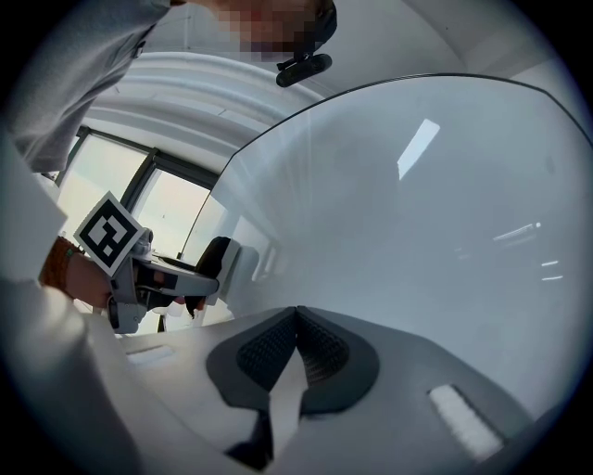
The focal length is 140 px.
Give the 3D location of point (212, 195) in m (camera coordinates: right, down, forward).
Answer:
(-0.376, -0.177, 0.556)

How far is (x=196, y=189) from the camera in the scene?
3.436 feet

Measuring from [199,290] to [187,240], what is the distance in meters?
0.527

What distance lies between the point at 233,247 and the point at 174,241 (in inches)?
45.35

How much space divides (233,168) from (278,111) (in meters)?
0.531

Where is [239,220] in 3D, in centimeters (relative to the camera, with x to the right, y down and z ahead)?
(-12.4, -3.2, 28.8)

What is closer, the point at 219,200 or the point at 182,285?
the point at 182,285

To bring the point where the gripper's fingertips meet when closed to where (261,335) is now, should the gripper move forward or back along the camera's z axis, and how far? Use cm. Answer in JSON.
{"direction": "back", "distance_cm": 4.0}

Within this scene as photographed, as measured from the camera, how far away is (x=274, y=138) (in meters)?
0.361

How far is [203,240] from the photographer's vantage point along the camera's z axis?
15.45 inches

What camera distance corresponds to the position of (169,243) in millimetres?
919

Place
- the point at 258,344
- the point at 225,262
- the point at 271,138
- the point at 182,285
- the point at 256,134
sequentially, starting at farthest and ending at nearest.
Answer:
the point at 256,134, the point at 271,138, the point at 225,262, the point at 182,285, the point at 258,344

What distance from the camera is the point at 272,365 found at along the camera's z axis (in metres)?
0.070

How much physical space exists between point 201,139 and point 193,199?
19.75 inches

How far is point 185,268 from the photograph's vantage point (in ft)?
0.649

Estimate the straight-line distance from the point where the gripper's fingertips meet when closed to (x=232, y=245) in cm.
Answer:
15.9

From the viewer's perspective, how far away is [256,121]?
0.774 meters

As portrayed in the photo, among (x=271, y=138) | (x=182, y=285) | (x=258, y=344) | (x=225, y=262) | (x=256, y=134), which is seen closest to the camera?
(x=258, y=344)

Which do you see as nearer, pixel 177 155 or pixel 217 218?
pixel 217 218

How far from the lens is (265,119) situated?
74.9 centimetres

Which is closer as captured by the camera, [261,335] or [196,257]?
[261,335]

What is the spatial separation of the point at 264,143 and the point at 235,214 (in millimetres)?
268

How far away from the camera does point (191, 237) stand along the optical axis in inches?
20.24

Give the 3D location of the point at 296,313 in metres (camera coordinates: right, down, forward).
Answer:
(-0.001, 0.059, 0.098)

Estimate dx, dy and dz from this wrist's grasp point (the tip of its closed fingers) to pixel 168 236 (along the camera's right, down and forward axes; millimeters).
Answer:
(-1062, -44, 812)

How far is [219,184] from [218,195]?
4.93 inches
